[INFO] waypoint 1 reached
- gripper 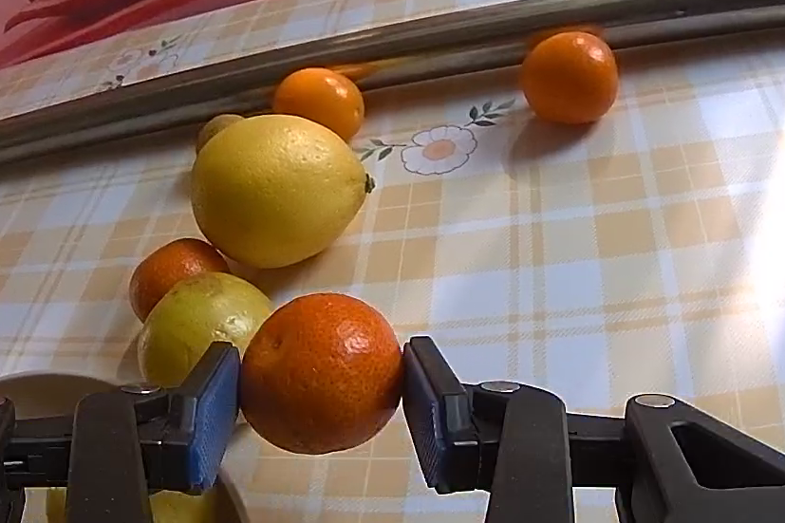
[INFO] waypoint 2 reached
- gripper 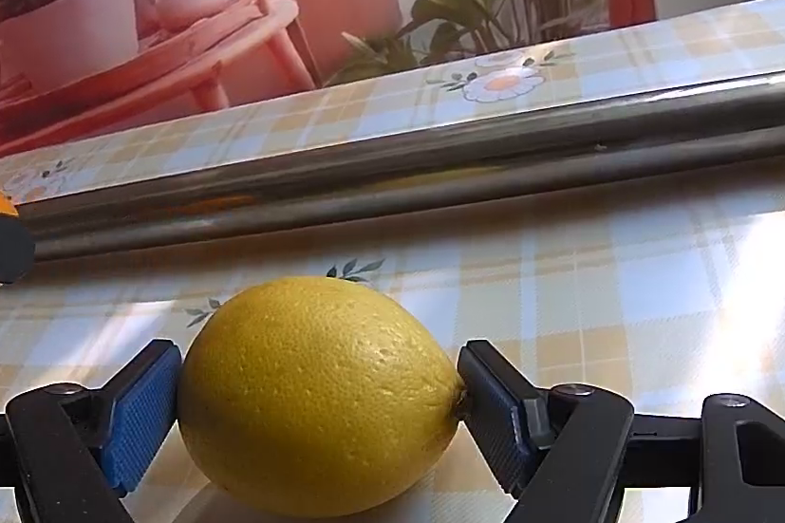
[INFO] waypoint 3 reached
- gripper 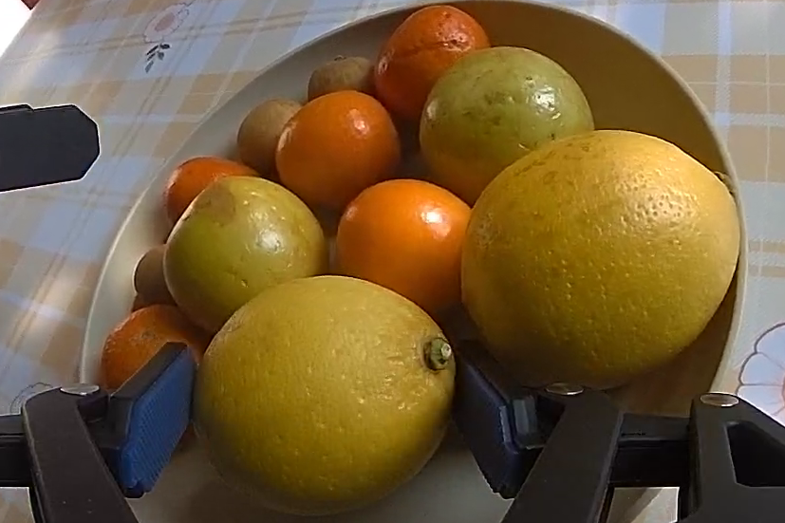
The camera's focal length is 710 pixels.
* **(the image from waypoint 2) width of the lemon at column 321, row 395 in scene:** 5.1 centimeters
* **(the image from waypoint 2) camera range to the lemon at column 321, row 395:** 12.0 centimeters
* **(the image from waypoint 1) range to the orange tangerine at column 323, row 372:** 12.7 centimeters
